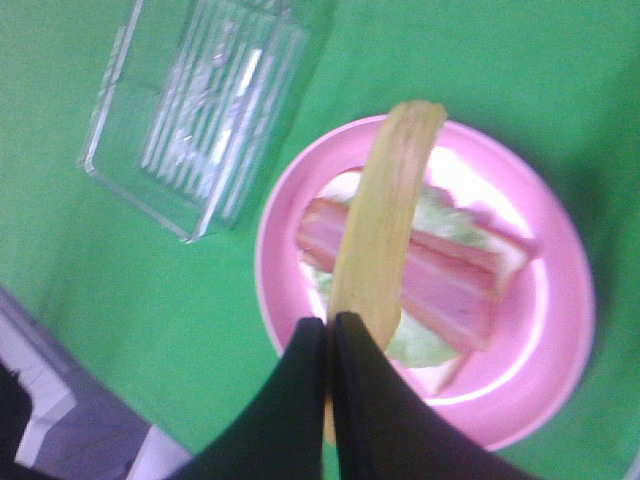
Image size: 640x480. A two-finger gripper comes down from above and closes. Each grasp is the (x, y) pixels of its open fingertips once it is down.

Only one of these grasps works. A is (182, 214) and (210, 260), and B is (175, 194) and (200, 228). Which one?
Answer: A

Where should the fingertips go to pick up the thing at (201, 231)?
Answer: [[193, 212], [218, 240]]

